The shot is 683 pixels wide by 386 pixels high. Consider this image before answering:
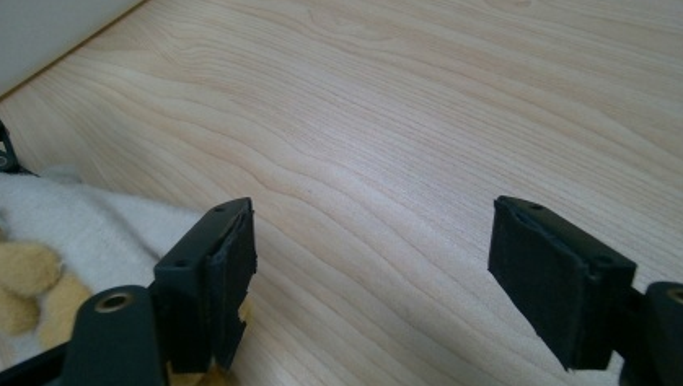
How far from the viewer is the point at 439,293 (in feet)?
0.481

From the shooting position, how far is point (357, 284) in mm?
155

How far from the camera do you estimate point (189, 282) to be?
65mm

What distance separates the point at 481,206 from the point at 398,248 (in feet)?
0.142

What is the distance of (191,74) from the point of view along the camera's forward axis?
0.840 ft

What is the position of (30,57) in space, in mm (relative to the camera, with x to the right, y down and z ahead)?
(-260, -113, 294)

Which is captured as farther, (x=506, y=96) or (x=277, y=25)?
(x=277, y=25)

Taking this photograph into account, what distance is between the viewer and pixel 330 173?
18.7cm

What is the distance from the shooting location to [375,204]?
0.569 feet

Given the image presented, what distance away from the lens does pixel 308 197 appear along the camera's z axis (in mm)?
182

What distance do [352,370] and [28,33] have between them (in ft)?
1.176

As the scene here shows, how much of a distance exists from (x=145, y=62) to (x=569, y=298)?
314 mm

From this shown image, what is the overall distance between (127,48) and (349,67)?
0.662 feet

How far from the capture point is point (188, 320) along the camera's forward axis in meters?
0.067

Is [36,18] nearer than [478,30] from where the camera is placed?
No

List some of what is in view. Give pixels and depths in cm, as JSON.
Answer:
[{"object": "plush toy", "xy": [70, 235], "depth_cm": 15.9}]

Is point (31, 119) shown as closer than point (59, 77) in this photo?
Yes

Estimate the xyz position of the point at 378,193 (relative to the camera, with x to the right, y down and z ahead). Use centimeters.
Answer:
(1.9, 0.0, 17.6)
